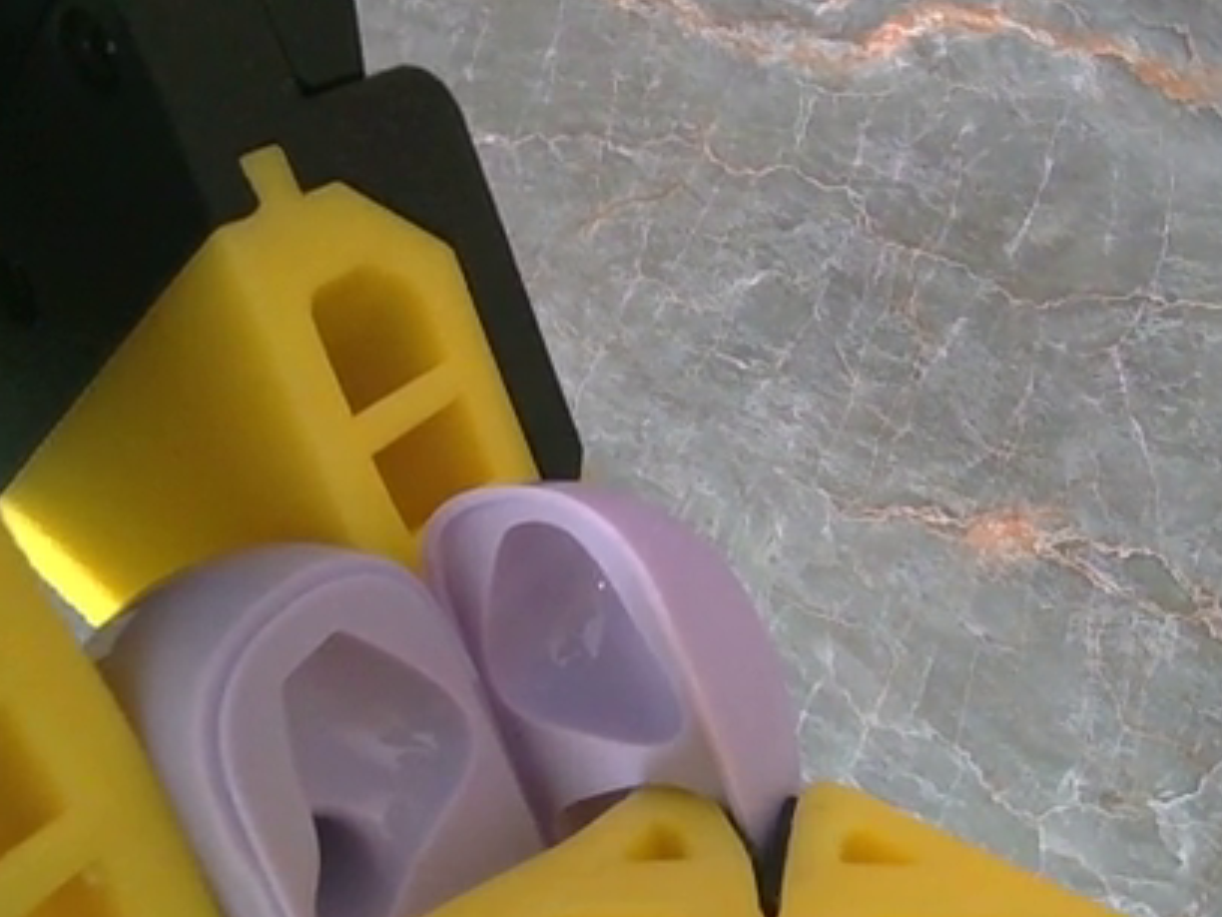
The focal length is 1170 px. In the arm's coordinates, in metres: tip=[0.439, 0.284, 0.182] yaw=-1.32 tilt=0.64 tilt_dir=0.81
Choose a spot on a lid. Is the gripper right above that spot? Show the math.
Lid: pixel (606, 627)
Going straight down, the gripper lands at: (1069, 635)
Error right in the picture ≈ -0.009 m
Error up in the picture ≈ 0.019 m
Picture right, in the arm's axes = (cos(yaw), sin(yaw)) = (cos(-1.32), sin(-1.32)) = (0.248, -0.969)
Picture up, in the arm's axes = (-sin(yaw), cos(yaw)) = (0.969, 0.248)
Move = error right × picture right + error up × picture up = -0.009 × (0.248, -0.969) + 0.019 × (0.969, 0.248) = (0.016, 0.013) m
New position = tip + move = (0.439, 0.284) + (0.016, 0.013) = (0.455, 0.297) m
Distance to move = √(0.016² + 0.013²) = 0.021 m
Lined up (within 0.02 m)? 0.021 ≥ 0.02, so no
